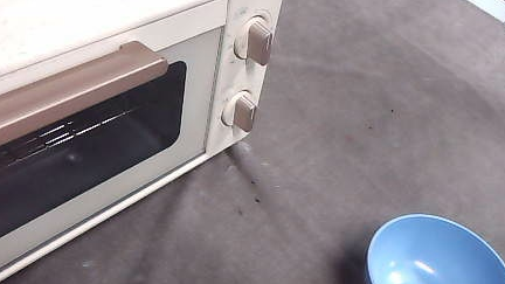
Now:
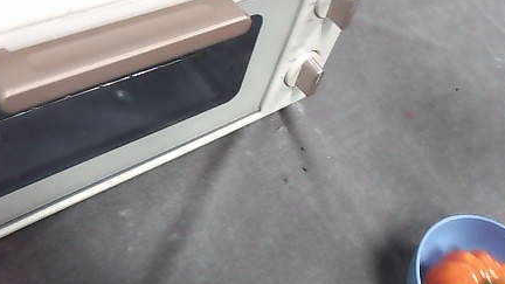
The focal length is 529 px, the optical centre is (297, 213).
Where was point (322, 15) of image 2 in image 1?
[242, 56]
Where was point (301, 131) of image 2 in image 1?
[249, 167]
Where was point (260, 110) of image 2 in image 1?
[205, 151]
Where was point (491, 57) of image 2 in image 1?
[420, 78]
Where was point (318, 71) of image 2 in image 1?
[250, 107]
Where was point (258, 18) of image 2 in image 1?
[182, 64]
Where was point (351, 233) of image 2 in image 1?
[309, 251]
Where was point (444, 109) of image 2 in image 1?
[383, 129]
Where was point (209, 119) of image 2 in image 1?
[157, 165]
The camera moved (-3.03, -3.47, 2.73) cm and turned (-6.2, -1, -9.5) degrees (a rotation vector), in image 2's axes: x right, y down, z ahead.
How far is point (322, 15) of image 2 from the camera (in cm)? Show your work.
Match in image 1: (242, 56)
Lens distortion: small
Without the rotation = (242, 56) rotated by (6.2, 1, 9.5) degrees = (282, -15)
Disparity in x = 282 - 322 = -40 px
Pixels from centre = 282 - 297 = -15 px
Depth = (focal length * move right - pixels from centre * move ahead) / disparity = (529 * (-3.03) - (-15) * 2.73) / (-40) = (-1602.87 - (-40.95)) / (-40) = -1561.92 / (-40) = 39.0 cm
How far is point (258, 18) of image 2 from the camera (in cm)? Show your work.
Match in image 1: (182, 64)
Lens distortion: small
Without the rotation = (182, 64) rotated by (6.2, 1, 9.5) degrees = (219, -16)
Disparity in x = 219 - 258 = -39 px
Pixels from centre = 219 - 297 = -78 px
Depth = (focal length * move right - pixels from centre * move ahead) / disparity = (529 * (-3.03) - (-78) * 2.73) / (-39) = (-1602.87 - (-212.94)) / (-39) = -1389.93 / (-39) = 35.6 cm
